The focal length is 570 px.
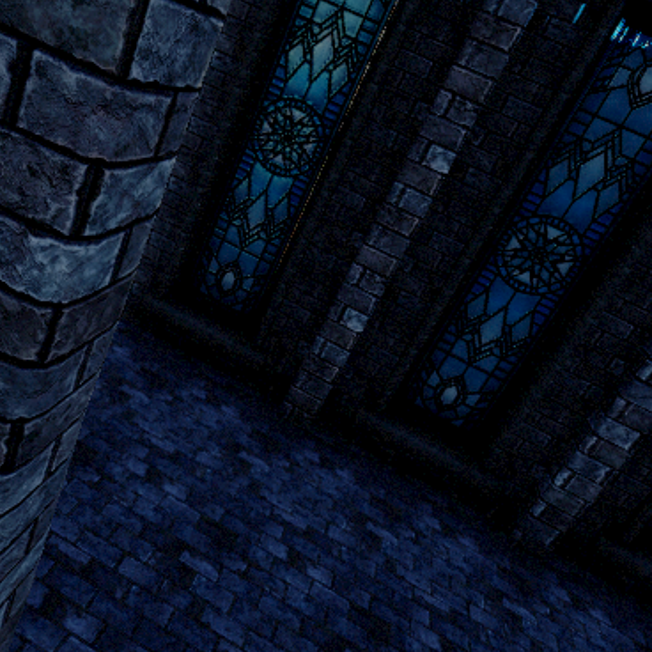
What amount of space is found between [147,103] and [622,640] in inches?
288

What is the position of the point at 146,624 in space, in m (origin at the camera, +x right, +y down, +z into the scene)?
(-1.33, 2.14, 4.23)

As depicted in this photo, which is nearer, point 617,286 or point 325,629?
point 325,629

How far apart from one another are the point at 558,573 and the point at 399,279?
378cm

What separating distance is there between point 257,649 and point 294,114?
16.7ft

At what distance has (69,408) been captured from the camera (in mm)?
1850

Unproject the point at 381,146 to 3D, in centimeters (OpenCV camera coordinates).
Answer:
(57, -192, 592)

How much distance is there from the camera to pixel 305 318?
22.3 feet

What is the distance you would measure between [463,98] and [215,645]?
5.09m

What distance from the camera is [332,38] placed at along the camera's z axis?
229 inches

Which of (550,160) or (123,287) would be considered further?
(550,160)

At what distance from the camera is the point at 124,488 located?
5.10m

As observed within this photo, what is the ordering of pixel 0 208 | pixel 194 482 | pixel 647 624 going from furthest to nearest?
pixel 647 624 → pixel 194 482 → pixel 0 208

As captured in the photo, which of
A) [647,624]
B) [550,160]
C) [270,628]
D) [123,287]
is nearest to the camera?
[123,287]

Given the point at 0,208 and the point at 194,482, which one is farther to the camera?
the point at 194,482

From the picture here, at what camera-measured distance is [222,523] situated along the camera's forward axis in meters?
5.31

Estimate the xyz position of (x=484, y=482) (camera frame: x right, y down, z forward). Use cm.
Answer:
(176, 174, 695)

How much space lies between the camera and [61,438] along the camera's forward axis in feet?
6.29

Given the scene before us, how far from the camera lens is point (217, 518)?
533cm

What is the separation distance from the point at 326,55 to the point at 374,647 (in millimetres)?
5619

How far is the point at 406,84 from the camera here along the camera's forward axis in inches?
223

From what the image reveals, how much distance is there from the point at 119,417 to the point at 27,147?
195 inches

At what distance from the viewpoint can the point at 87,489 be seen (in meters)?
4.90
